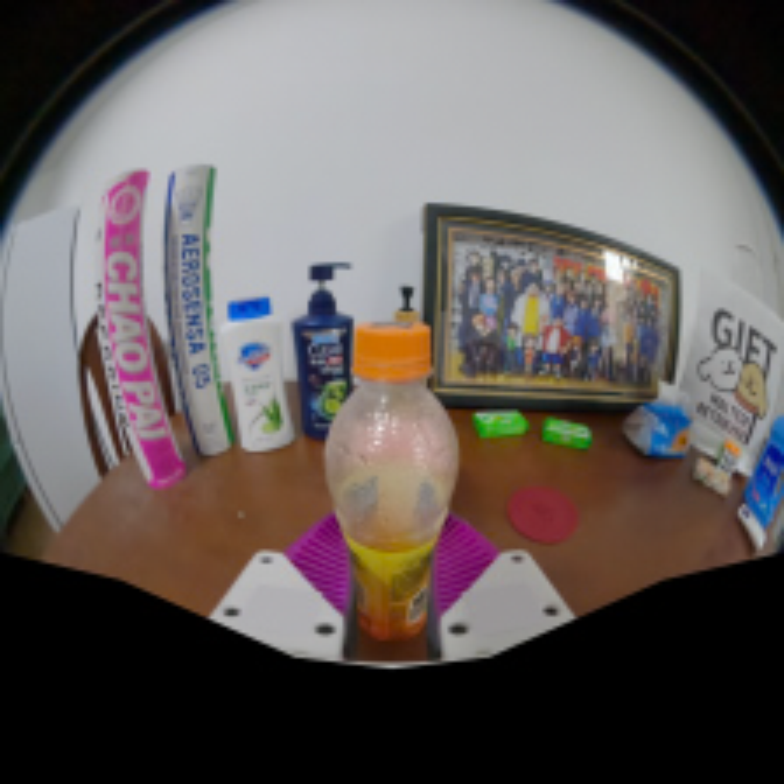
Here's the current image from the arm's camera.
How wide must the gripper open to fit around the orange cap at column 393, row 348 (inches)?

0.6

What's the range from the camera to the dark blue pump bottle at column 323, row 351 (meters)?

0.382

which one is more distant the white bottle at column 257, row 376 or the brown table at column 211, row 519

white bottle

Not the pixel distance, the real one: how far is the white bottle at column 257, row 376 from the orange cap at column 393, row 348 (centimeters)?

32.0

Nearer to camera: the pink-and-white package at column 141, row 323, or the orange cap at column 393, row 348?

orange cap

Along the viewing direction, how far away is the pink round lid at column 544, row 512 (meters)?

0.297

